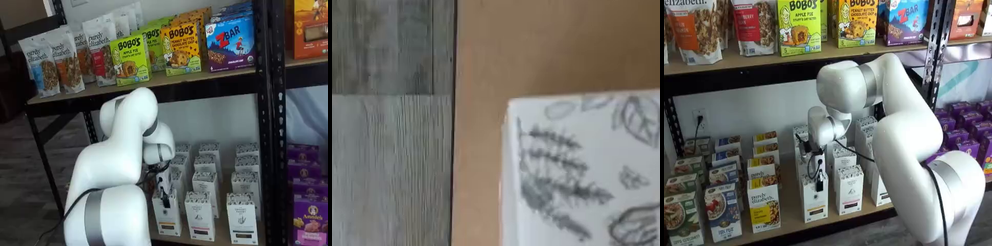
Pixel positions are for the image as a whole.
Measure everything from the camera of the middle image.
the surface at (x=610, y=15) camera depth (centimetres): 29.7
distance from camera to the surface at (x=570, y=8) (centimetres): 29.7
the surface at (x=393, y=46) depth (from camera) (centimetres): 37.0
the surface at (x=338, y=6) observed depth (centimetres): 36.9
